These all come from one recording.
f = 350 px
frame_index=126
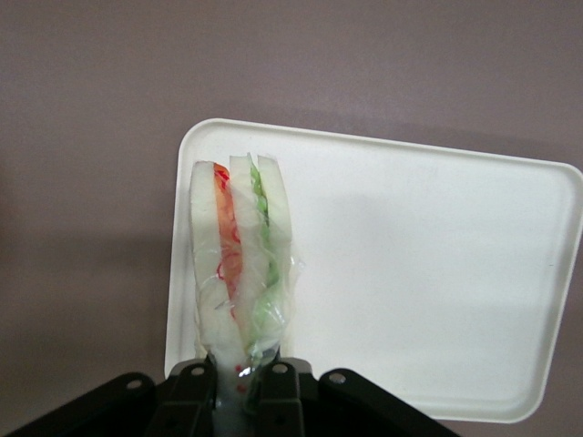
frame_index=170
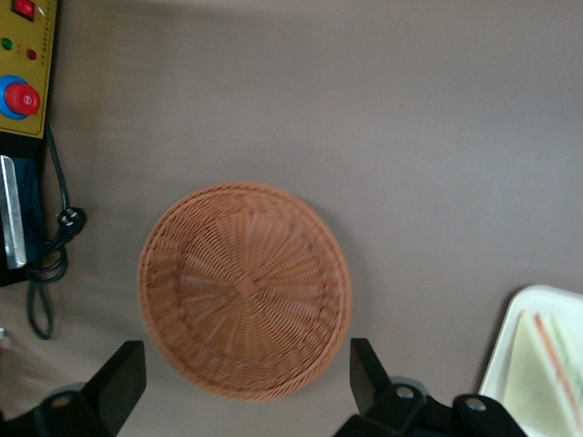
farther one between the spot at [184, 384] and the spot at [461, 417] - The spot at [184, 384]
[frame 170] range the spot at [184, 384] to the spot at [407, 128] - 505 millimeters
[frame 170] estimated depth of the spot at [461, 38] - 445 millimeters
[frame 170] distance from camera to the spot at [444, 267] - 470 millimeters
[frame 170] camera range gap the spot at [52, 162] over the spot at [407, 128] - 95 millimeters
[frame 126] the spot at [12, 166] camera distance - 308 millimeters
